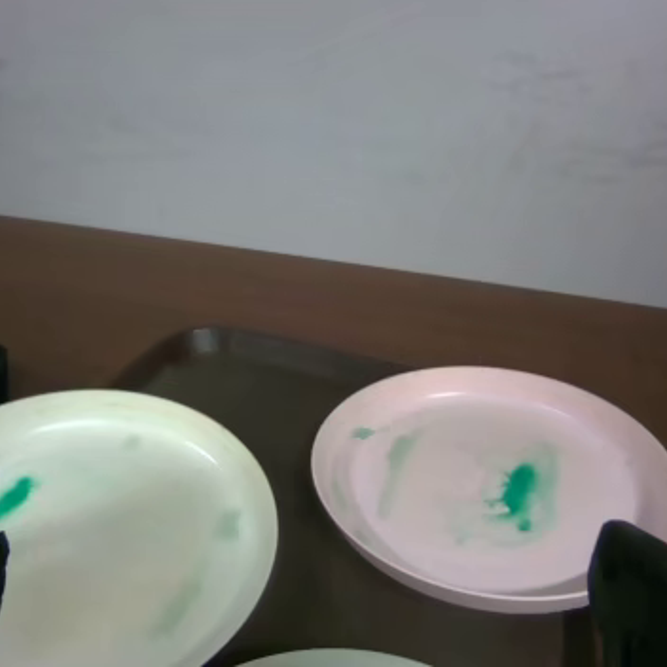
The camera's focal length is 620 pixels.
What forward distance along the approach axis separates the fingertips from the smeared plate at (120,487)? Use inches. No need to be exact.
roughly 8 inches
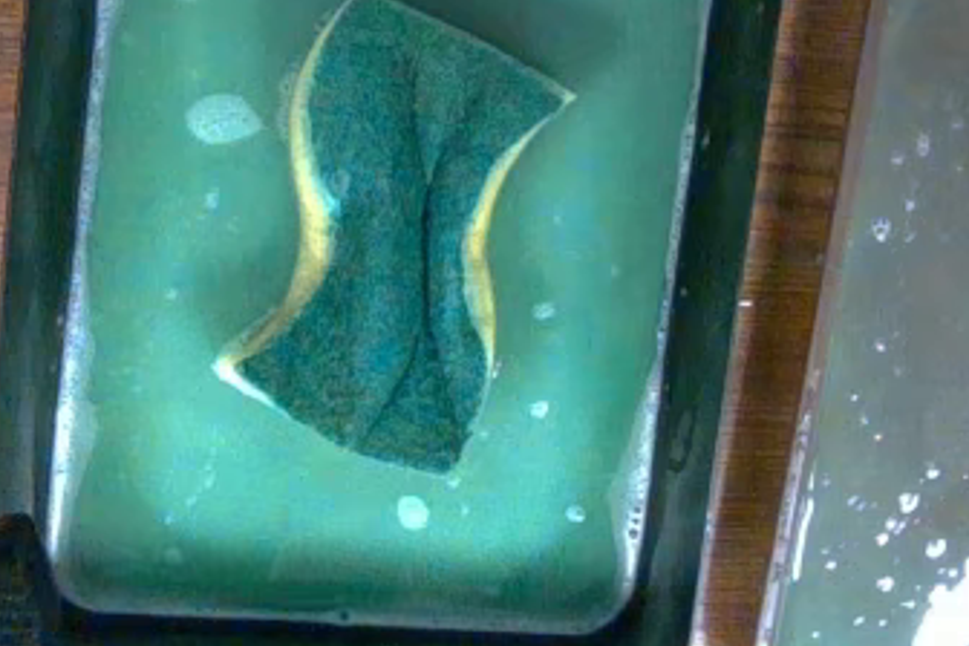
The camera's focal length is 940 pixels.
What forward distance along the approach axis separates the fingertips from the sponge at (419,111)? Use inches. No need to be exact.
roughly 7 inches
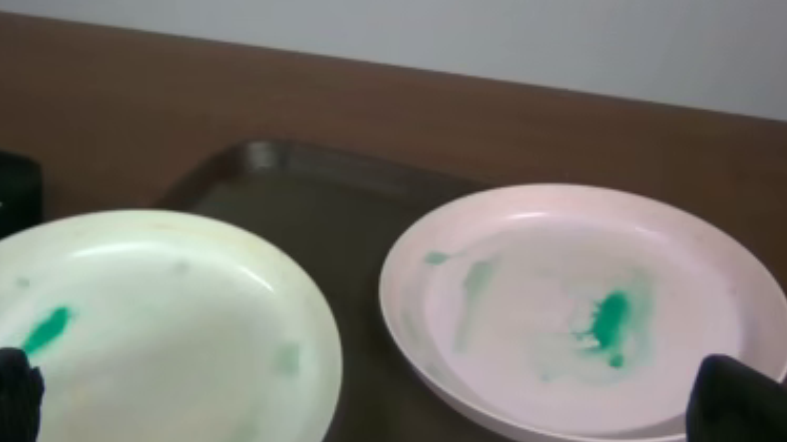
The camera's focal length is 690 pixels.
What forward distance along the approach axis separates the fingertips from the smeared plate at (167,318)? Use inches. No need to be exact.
roughly 8 inches
